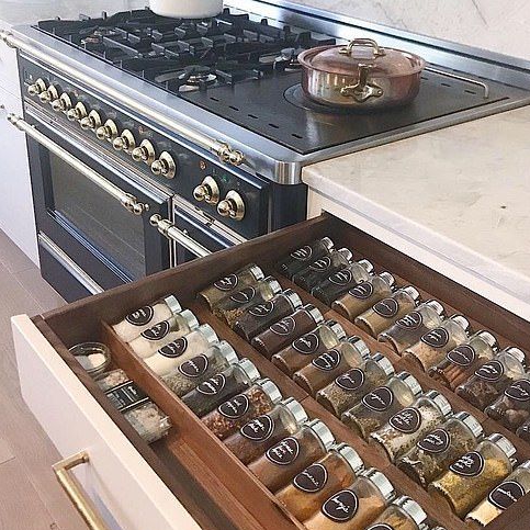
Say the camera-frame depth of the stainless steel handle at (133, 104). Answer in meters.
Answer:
2.88
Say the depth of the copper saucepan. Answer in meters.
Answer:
2.67
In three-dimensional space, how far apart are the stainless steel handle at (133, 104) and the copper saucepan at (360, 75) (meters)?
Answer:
0.58
